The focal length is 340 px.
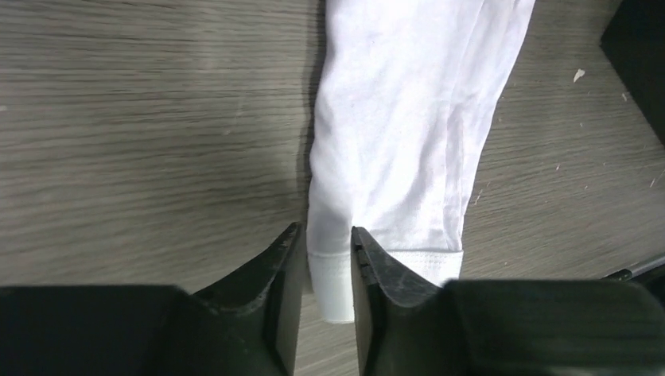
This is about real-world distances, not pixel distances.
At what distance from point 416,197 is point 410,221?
0.012 meters

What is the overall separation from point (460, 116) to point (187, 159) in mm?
126

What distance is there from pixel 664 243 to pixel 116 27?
532mm

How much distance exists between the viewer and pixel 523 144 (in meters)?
0.219

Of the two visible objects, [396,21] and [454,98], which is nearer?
[396,21]

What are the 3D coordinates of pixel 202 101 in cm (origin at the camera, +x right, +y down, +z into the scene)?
(-4.8, -3.2, 12.8)

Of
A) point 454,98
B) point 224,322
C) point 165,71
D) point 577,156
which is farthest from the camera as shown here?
point 577,156

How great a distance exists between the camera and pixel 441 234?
0.178m

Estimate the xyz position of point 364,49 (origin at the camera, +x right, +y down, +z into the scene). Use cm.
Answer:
(1.3, -5.5, 13.7)

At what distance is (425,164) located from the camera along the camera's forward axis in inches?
6.58

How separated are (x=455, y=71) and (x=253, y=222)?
0.115 meters

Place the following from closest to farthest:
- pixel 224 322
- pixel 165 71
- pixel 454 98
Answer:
pixel 224 322, pixel 165 71, pixel 454 98

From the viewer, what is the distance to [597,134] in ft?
0.831

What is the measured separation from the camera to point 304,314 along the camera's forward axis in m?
0.183

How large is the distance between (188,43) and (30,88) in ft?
0.162

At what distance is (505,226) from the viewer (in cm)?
23.8

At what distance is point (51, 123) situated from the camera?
0.360 feet

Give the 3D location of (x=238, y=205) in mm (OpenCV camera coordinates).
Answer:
(-40, 8, 147)

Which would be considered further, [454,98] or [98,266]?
[454,98]

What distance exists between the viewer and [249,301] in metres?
0.066

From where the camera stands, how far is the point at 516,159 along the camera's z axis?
22.0 cm

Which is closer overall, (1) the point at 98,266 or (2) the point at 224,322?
(2) the point at 224,322

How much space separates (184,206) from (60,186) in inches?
1.59
